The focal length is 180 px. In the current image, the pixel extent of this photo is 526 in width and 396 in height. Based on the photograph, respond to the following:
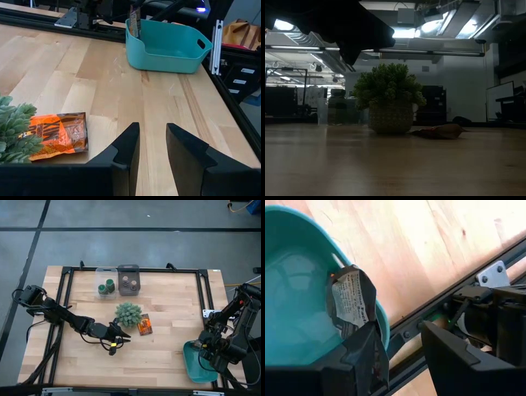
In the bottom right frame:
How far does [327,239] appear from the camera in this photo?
0.132 metres

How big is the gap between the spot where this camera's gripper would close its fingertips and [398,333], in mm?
120

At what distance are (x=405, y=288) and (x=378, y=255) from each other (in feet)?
0.187

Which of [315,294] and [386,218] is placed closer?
[315,294]

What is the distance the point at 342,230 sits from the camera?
20.6 cm

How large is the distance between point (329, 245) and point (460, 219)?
0.201m

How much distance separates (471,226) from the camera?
0.871 ft

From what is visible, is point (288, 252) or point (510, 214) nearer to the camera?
point (288, 252)

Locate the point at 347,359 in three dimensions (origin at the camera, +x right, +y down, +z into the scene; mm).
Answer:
(-17, 21, 59)

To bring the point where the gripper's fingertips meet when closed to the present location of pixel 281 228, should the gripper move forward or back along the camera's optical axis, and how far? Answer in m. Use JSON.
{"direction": "forward", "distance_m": 0.032}

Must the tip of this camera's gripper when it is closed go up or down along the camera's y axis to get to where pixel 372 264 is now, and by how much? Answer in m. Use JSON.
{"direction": "up", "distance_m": 0.062}

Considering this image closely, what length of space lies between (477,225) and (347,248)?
7.65 inches

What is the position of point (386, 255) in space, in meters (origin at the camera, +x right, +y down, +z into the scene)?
(-0.011, -0.055, 0.228)

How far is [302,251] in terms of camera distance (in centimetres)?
18.9

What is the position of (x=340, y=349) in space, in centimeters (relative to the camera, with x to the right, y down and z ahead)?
(-2.1, 2.0, 6.7)

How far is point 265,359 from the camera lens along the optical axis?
0.192 m

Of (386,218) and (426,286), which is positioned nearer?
(386,218)

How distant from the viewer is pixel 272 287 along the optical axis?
185mm

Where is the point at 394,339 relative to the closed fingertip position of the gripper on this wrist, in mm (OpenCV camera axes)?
(-5, 34, 116)

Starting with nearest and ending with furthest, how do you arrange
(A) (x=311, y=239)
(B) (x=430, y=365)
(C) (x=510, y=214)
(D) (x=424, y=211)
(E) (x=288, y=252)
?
1. (B) (x=430, y=365)
2. (A) (x=311, y=239)
3. (E) (x=288, y=252)
4. (D) (x=424, y=211)
5. (C) (x=510, y=214)

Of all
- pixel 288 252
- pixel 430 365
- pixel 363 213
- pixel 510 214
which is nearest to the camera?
pixel 430 365

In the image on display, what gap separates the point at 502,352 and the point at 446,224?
177 mm

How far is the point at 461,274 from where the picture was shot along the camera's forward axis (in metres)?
0.270

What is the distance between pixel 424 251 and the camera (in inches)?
9.64

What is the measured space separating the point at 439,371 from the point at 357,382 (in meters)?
0.043

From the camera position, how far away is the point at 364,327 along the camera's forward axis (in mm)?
92

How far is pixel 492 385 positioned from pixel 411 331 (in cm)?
18.0
